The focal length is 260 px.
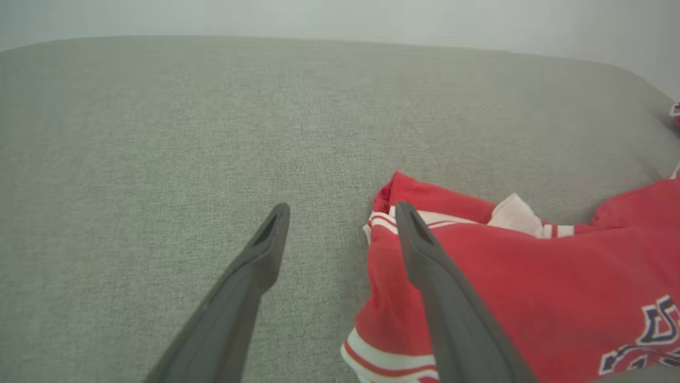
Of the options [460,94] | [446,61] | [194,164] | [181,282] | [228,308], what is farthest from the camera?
[446,61]

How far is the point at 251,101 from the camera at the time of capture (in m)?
0.233

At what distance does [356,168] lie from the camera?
203mm

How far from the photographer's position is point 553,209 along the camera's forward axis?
0.209 meters

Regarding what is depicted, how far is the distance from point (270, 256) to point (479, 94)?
1.004 feet

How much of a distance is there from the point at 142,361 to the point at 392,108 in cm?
26.2

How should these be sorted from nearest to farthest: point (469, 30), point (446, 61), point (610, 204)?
point (610, 204) → point (446, 61) → point (469, 30)

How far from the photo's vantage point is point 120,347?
130 millimetres

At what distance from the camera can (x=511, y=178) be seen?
219 mm

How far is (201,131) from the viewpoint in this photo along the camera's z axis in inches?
8.16

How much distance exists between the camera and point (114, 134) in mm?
198

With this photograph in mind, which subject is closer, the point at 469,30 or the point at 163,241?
the point at 163,241

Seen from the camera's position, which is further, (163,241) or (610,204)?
(610,204)

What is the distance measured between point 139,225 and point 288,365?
0.127 metres

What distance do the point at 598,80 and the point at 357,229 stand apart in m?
0.481

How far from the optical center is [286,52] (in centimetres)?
29.8

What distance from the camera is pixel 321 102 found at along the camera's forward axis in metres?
0.242

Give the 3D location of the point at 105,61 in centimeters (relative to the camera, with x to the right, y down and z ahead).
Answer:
(-24.5, -14.7, 25.7)

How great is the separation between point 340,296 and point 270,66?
245 mm

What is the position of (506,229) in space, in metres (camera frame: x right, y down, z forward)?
(0.108, 0.017, 0.164)

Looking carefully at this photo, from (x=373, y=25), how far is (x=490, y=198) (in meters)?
0.429

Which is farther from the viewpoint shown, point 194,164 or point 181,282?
point 194,164

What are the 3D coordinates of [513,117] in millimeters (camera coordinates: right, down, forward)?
(186, -90, 271)
